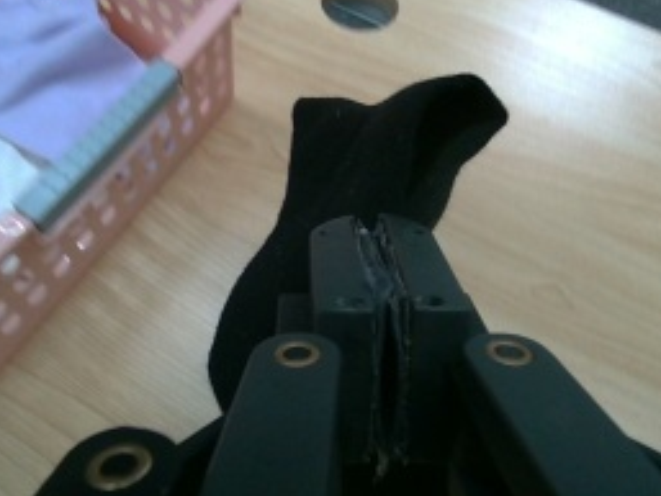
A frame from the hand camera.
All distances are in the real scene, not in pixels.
The distance from the spot at pixel <407, 29> to the spot at pixel <633, 168> is 6.1 inches.
Ranking the spot at pixel <420, 301> and the spot at pixel <407, 29> by depth, the farther comes out as the spot at pixel <407, 29>.
The spot at pixel <369, 55> has a depth from the camera of 13.1 inches.
Relative to the camera, the spot at pixel <75, 11> sits at a depth of 11.3 inches.
The 3D distance between the spot at pixel <587, 327> and the spot at pixel <266, 14> comes to 10.0 inches.
Seen from the camera, of the spot at pixel <587, 327> and the spot at pixel <633, 168> the further one is the spot at pixel <633, 168>.
The direct distance between the spot at pixel <369, 55> and the spot at pixel <75, 11> works out to 6.5 inches.
